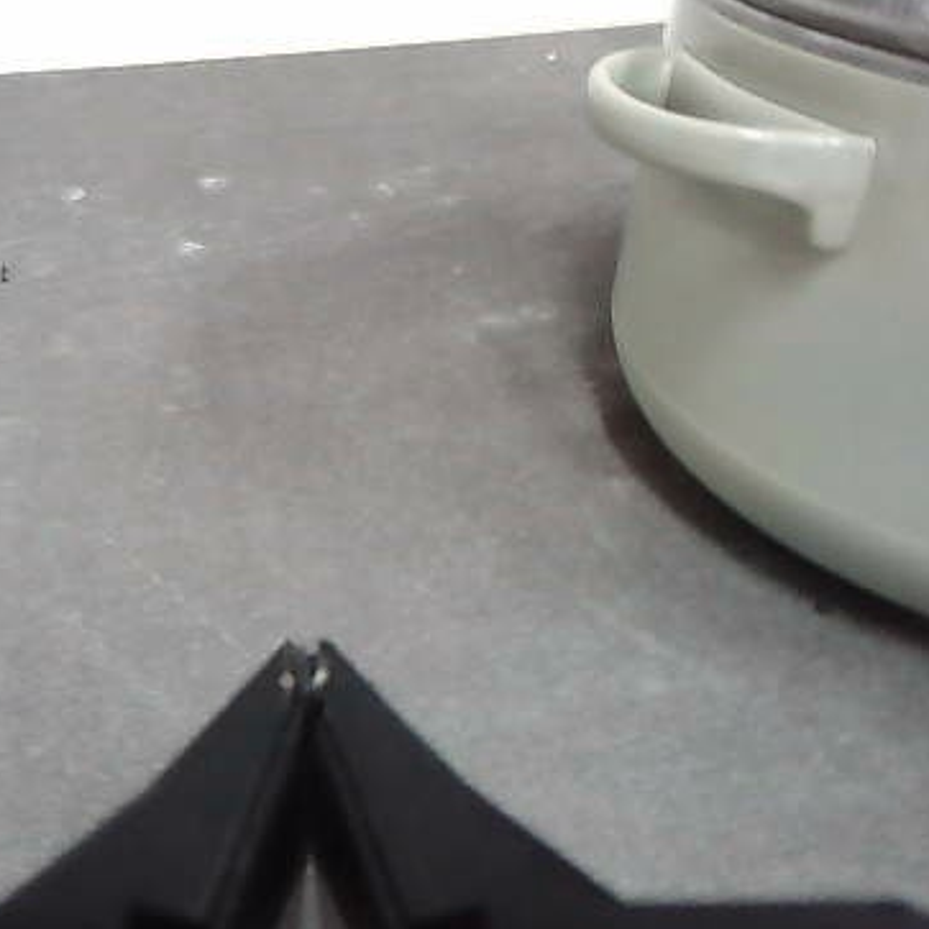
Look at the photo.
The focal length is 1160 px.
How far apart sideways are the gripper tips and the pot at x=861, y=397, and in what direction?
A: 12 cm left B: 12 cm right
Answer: B
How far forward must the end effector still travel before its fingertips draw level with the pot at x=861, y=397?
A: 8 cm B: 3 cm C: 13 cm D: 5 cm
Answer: C
